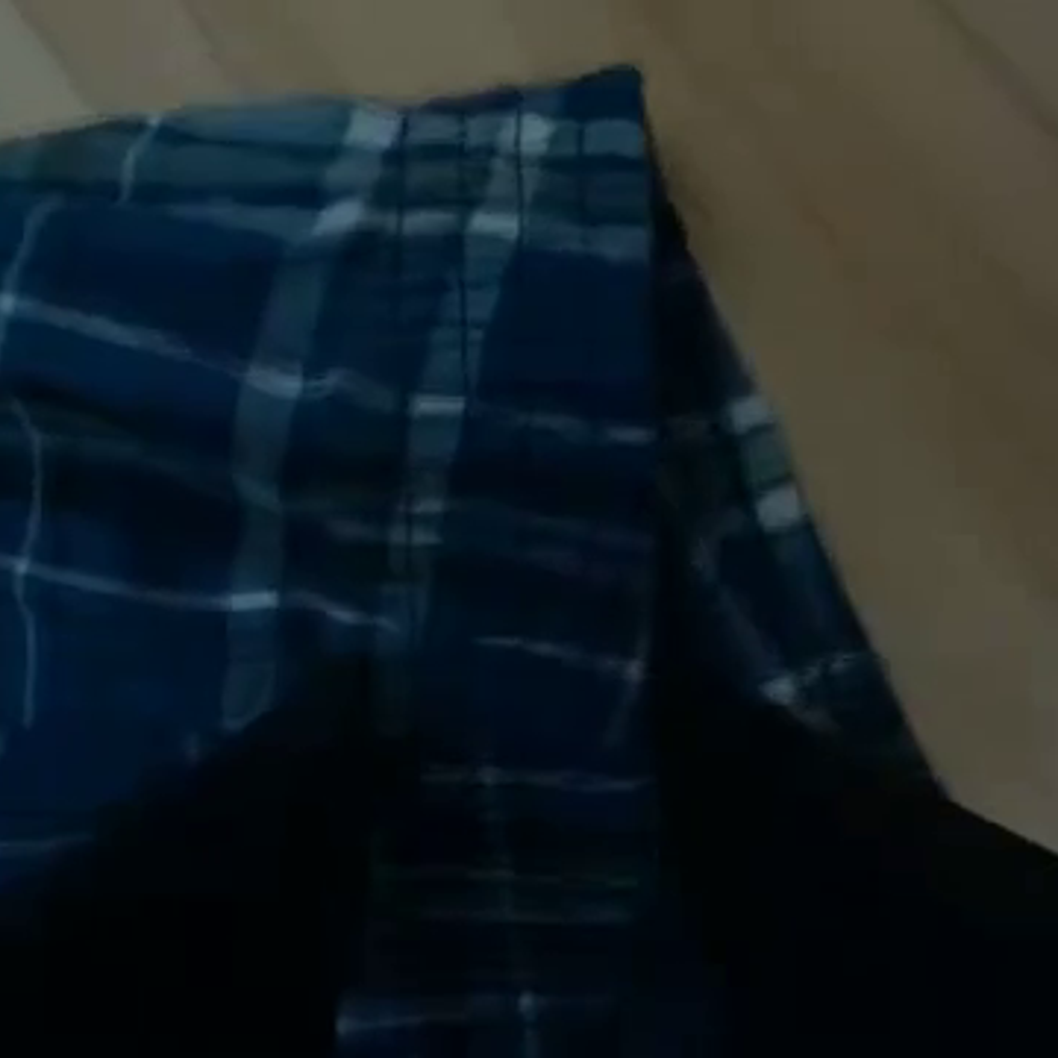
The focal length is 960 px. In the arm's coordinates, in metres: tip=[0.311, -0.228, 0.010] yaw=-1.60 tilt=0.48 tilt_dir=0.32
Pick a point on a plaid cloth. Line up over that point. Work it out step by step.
Plaid cloth: pixel (24, 436)
Where the gripper would land: (520, 691)
Error right in the image: about -0.068 m
Error up in the image: about 0.033 m
Image right, in the arm's axes = (cos(yaw), sin(yaw)) = (cos(-1.60), sin(-1.60)) = (-0.029, -1.000)
Image up, in the arm's axes = (-sin(yaw), cos(yaw)) = (1.000, -0.029)
Move = error right * image right + error up * image up = -0.068 * (-0.029, -1.000) + 0.033 * (1.000, -0.029) = (0.035, 0.067) m
Target = tip + move = (0.311, -0.228) + (0.035, 0.067) = (0.346, -0.161) m
Distance to move = sqrt(0.035^2 + 0.067^2) = 0.076 m
Lined up already (within 0.02 m)? 0.076 >= 0.02, so no
